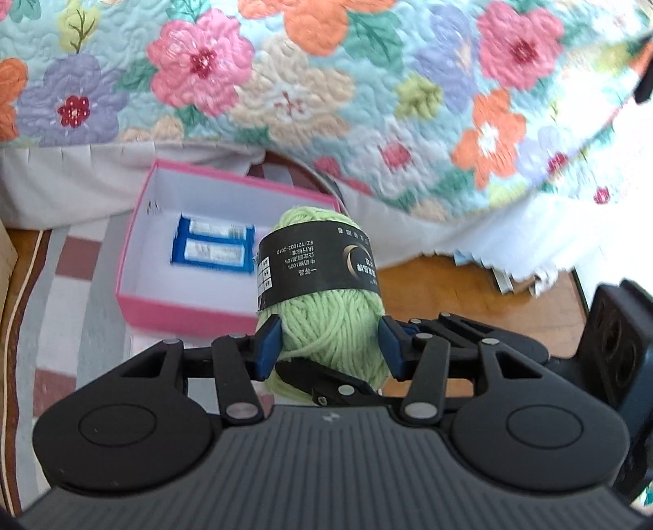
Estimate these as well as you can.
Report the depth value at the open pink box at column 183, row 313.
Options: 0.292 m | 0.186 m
0.292 m

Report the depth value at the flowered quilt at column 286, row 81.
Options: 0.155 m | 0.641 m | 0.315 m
0.315 m

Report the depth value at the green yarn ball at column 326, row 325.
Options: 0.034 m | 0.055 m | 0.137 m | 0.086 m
0.137 m

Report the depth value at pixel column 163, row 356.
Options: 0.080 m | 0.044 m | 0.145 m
0.080 m

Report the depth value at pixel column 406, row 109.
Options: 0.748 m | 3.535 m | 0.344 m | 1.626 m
0.344 m

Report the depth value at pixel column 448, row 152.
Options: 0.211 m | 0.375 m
0.375 m

